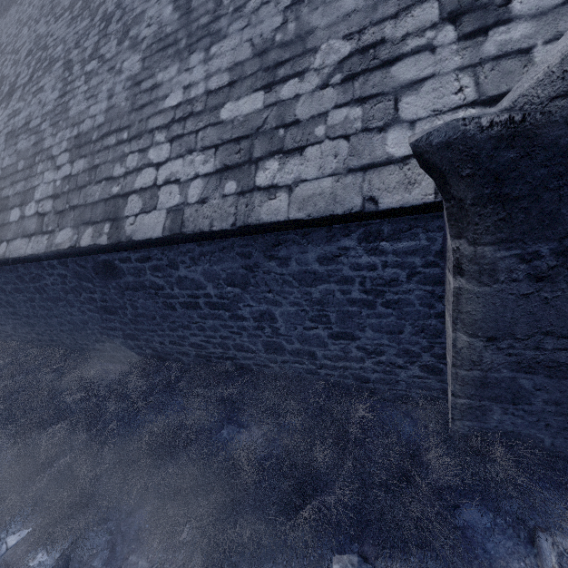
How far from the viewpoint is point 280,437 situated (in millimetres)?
3555

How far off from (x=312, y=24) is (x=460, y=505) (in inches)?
191

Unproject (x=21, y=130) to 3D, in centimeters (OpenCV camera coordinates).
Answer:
(-506, -296, 558)

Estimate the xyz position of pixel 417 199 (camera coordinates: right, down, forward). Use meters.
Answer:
(0.95, -0.60, 2.04)

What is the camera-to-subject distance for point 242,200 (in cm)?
276

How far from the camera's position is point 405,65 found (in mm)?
2279

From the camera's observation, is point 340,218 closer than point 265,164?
Yes

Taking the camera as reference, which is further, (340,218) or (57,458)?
(57,458)

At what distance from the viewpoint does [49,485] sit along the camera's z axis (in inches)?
159

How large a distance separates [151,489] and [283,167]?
3.96m

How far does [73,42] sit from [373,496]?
8419 mm

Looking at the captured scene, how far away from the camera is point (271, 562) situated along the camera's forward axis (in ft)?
9.52

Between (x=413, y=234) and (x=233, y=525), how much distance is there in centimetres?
334

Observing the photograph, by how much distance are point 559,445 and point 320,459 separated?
2271 millimetres

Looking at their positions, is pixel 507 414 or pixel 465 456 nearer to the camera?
pixel 507 414

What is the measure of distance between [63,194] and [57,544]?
448cm

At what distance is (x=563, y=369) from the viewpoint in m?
2.21

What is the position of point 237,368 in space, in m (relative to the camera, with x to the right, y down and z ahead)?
(-0.76, 1.38, 4.72)

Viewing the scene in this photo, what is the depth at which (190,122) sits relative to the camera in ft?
11.0

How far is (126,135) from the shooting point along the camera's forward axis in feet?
12.8

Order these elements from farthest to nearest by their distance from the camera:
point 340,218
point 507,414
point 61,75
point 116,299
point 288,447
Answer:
point 61,75
point 116,299
point 288,447
point 507,414
point 340,218

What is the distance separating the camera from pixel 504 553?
8.10 feet

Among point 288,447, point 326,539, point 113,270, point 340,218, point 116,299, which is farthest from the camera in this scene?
point 116,299
